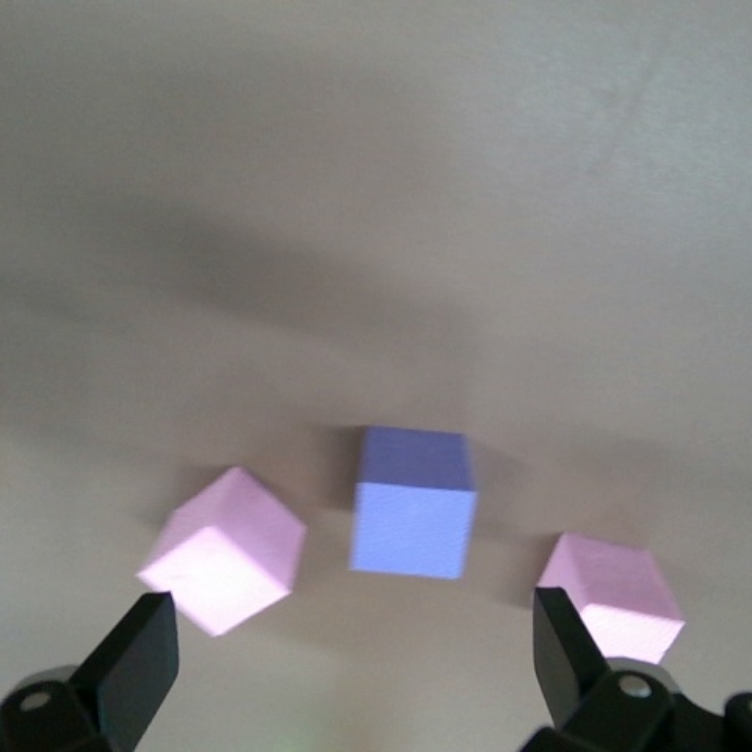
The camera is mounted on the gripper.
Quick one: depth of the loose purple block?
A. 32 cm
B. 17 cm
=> A.
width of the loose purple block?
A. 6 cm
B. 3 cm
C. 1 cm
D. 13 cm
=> A.
